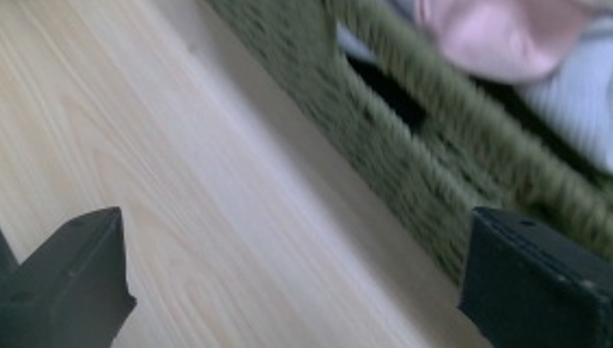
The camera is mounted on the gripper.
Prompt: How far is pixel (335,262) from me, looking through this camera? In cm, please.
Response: 23.5

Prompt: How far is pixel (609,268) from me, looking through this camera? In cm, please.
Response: 7.6

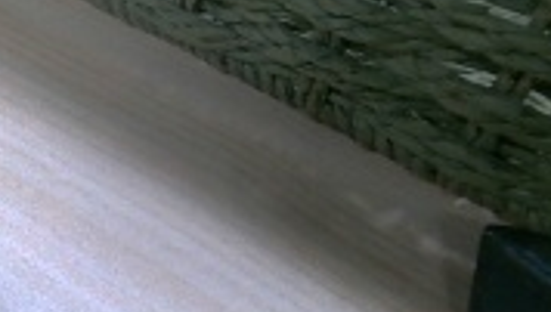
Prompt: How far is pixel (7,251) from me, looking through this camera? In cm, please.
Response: 10.4

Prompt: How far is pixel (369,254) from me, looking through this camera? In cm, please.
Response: 11.6

